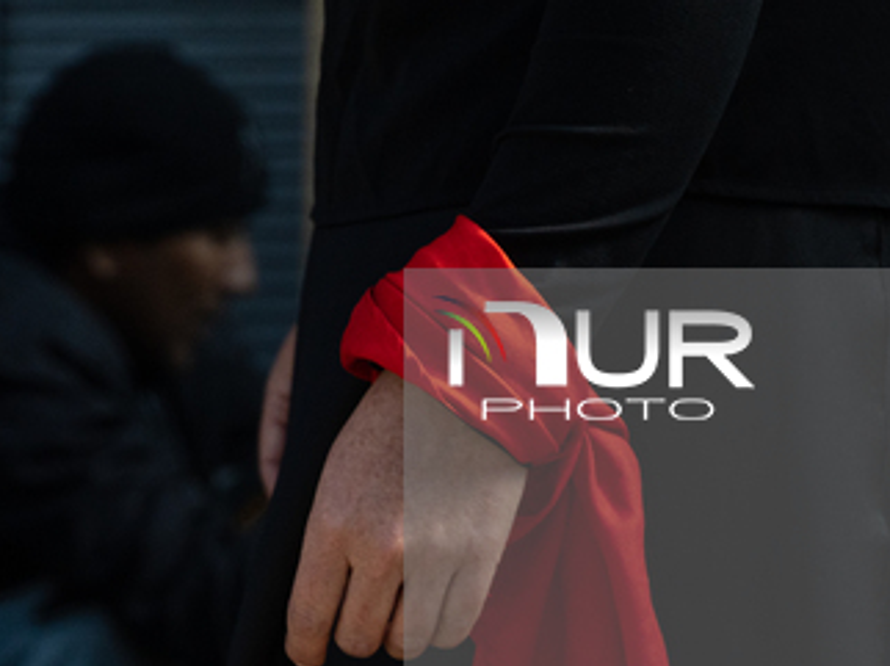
**Question:** Check which of point (x=811, y=548) and the black knit beanie at pixel (x=131, y=153) is farther from the camera.
**Answer:** black knit beanie at pixel (x=131, y=153)

**Question:** Point (x=556, y=48): more than 3 m from the lens or not?
**Answer:** No

**Question:** Find the depth of point (x=37, y=324). Use m. Number only.
**Answer:** 2.46

**Question:** Report the depth value at point (x=109, y=471). Use m. Number only.
**Answer:** 2.44

